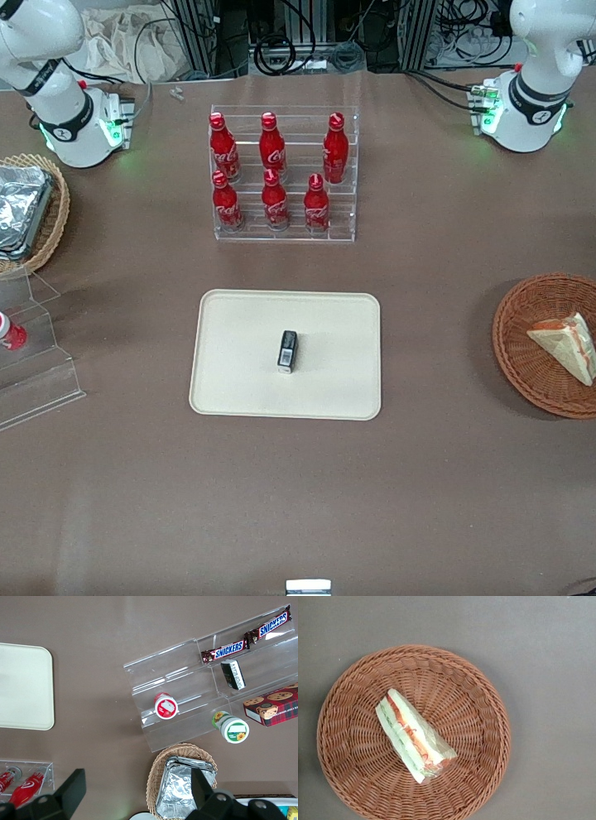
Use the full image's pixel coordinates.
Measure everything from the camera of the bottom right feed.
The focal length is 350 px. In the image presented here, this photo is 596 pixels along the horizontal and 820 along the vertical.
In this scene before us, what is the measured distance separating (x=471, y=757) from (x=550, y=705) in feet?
0.510

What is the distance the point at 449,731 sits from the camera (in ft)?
1.835

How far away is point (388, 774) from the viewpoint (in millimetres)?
573

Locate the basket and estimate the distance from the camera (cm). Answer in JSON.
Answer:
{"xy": [346, 771], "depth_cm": 55.0}

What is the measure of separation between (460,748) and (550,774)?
0.168 metres

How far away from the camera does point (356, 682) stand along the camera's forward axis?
519 millimetres

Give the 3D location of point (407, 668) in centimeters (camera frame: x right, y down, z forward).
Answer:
(-6.0, -6.1, 53.5)

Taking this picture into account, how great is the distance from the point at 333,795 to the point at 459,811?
222 millimetres

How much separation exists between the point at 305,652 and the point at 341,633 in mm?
65

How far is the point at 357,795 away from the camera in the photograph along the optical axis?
0.549 m

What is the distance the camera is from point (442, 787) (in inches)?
22.68

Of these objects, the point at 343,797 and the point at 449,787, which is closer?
the point at 343,797

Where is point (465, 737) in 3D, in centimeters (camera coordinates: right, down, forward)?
(3.0, 4.9, 56.3)

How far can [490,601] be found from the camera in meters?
0.541

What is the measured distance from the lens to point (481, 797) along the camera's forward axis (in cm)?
54.0

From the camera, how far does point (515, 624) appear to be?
54.8cm
